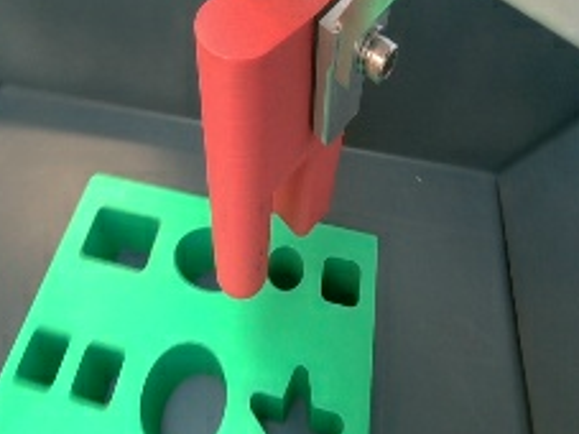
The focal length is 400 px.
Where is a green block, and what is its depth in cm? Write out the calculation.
Pixel: (123, 315)
Edge pixels: (19, 336), (370, 350)
Size in the image = sqrt((370 - 19)^2 + (350 - 336)^2) = 351 px
Real size ≈ 23.0 cm
Depth = focal length * real size / size in the image = 400 * 23.0 / 351 = 26.2 cm
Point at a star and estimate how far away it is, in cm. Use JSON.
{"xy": [297, 430], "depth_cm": 27.6}
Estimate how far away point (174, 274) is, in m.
0.28
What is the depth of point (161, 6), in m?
0.35
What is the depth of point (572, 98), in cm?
32.8
